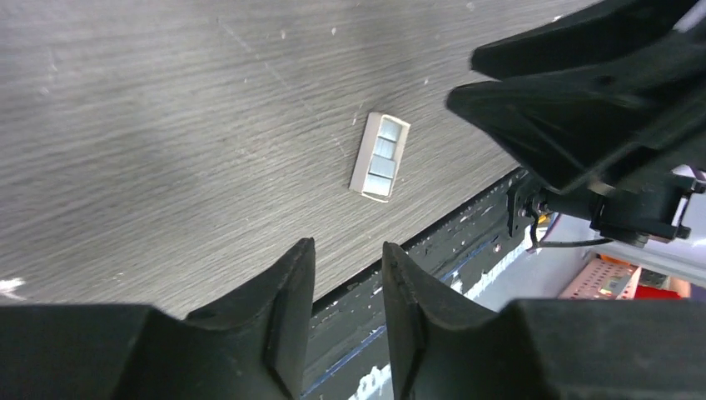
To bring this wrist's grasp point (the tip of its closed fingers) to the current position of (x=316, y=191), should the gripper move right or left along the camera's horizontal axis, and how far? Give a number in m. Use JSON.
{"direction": "left", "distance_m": 0.021}

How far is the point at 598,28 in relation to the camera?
17.0 cm

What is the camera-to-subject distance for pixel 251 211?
0.205 metres

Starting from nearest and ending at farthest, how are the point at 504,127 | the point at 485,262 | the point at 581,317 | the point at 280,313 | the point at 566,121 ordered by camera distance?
the point at 581,317 → the point at 280,313 → the point at 566,121 → the point at 504,127 → the point at 485,262

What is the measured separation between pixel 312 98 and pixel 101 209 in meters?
0.122

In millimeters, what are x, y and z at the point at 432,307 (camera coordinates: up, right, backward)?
(-22, 17, -77)

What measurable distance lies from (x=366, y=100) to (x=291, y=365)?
7.53 inches

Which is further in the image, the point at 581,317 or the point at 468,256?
the point at 468,256

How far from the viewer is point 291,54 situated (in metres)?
0.196

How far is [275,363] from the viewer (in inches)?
2.58

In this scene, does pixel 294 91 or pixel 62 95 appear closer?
pixel 62 95

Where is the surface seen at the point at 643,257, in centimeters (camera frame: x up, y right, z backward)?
(-10.1, 53.1, -64.9)

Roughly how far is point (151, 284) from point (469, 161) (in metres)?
0.286

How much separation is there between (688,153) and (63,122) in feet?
0.815

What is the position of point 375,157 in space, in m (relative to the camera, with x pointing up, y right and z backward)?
(0.031, 0.016, -0.243)

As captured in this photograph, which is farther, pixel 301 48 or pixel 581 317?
pixel 301 48

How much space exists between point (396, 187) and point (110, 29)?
203mm

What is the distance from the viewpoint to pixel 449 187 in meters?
0.337

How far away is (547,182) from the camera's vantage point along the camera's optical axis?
19.0 centimetres

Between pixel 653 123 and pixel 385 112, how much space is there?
0.154 m

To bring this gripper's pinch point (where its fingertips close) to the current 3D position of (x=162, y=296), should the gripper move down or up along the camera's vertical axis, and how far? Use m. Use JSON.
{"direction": "down", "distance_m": 0.031}

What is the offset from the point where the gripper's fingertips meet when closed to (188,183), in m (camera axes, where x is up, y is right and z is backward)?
(0.027, -0.079, -0.029)

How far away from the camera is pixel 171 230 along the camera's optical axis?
17.8cm

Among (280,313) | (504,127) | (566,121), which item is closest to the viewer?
(280,313)

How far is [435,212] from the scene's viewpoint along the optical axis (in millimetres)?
334

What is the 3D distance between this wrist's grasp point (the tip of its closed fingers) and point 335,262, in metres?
0.117

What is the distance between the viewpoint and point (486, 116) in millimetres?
191
